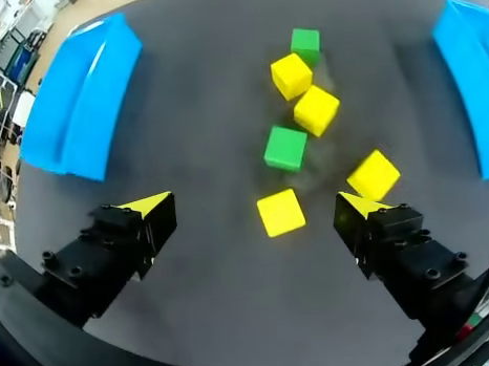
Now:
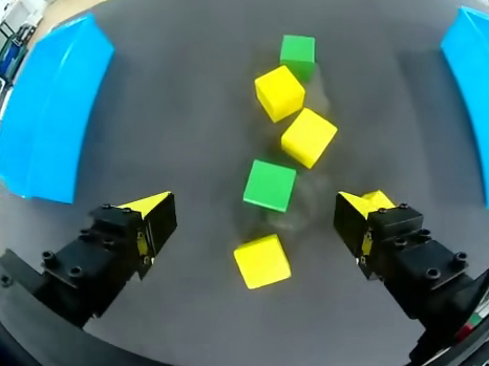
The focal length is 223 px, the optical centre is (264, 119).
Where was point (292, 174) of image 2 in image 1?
[304, 137]
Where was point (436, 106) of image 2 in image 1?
[429, 86]
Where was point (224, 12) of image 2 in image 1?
[240, 11]
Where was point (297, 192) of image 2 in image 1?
[308, 156]
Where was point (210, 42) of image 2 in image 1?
[229, 37]
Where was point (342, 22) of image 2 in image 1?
[344, 17]
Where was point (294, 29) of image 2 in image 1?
[301, 24]
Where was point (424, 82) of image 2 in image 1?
[418, 66]
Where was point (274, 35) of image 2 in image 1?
[284, 30]
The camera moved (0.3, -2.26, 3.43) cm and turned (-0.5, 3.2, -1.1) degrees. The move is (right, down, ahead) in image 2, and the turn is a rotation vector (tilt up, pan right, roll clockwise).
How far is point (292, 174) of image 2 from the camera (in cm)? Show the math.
Match in image 1: (304, 137)
Lens distortion: small
With the camera's turn undone = (304, 137) rotated by (0.5, -3.2, 1.1) degrees = (291, 136)
Shift in y = 136 - 174 = -38 px
Pixels from centre = 136 - 119 = 17 px
Depth = (focal length * move down - pixels from centre * move ahead) / shift = (223 * (-2.26) - 17 * 3.43) / (-38) = (-503.98 - 58.31) / (-38) = -562.29 / (-38) = 14.8 cm
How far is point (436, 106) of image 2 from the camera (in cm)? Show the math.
Match in image 1: (429, 86)
Lens distortion: too large to triangulate
Depth by eye ~ 17.9 cm
